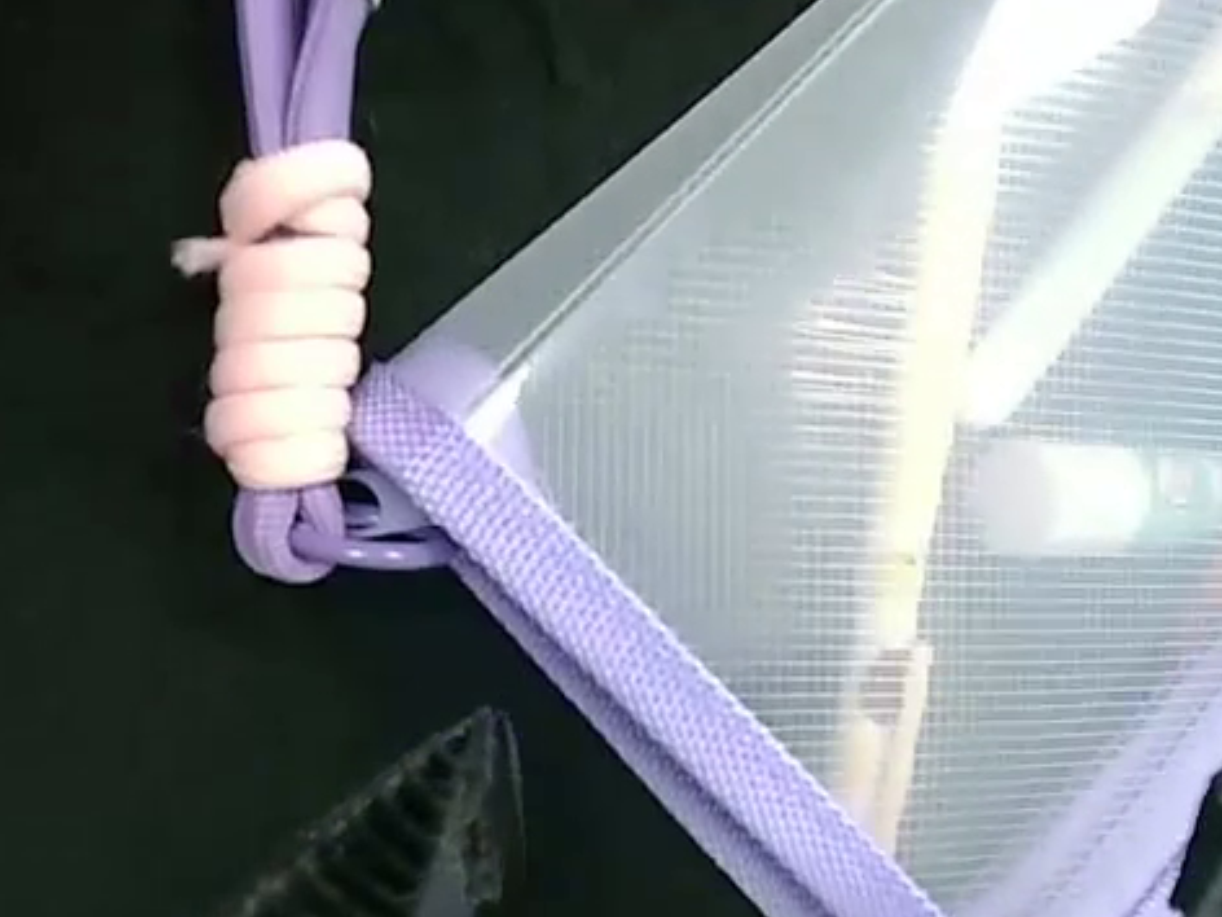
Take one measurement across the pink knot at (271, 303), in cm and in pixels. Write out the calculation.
Real size ≈ 3.6 cm
Edge pixels: (271, 156), (271, 488)
Size in pixels = 488 - 156 = 332 px
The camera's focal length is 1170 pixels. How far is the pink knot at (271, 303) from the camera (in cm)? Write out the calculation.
Distance from the camera = focal length * real size / size in pixels = 1170 * 3.6 / 332 = 12.7 cm
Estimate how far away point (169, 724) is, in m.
0.148
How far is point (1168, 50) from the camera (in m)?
0.197
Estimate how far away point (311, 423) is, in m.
0.135
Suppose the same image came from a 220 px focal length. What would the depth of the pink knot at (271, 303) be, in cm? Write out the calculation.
Distance from the camera = focal length * real size / size in pixels = 220 * 3.6 / 332 = 2.4 cm
